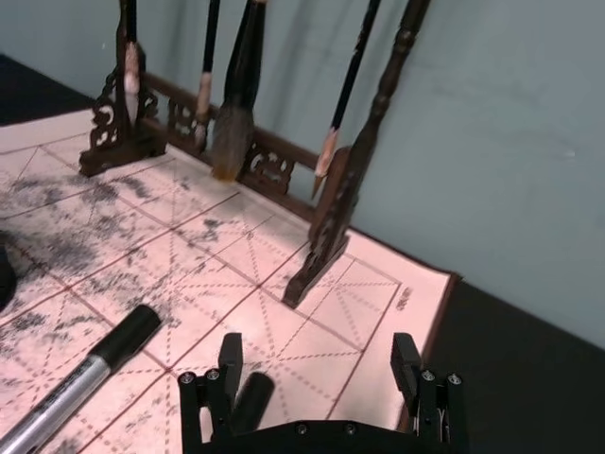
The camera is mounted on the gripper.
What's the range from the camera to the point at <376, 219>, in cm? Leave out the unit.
40.4
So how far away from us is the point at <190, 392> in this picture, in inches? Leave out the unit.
5.3
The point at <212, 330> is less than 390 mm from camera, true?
Yep
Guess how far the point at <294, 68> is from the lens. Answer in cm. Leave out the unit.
38.3
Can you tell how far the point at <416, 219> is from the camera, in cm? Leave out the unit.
38.5
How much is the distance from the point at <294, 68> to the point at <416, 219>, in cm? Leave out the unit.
20.1
